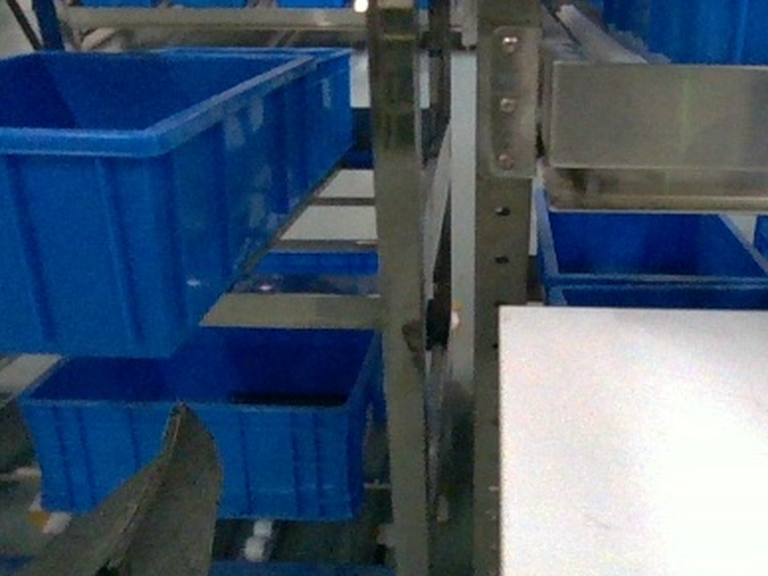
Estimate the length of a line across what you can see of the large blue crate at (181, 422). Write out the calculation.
True size: about 41.8 cm
Opposite edges: (26, 420), (364, 426)
Size in the image = sqrt((364 - 26)^2 + (426 - 420)^2) = 338 px
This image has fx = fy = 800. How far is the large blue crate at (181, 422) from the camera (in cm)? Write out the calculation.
Depth = focal length * true size / size in the image = 800 * 41.8 / 338 = 98.9 cm
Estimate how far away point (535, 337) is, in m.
0.582
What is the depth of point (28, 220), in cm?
53.8
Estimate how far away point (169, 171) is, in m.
0.549
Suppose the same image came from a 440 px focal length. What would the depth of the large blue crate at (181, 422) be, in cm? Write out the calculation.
Depth = focal length * true size / size in the image = 440 * 41.8 / 338 = 54.4 cm
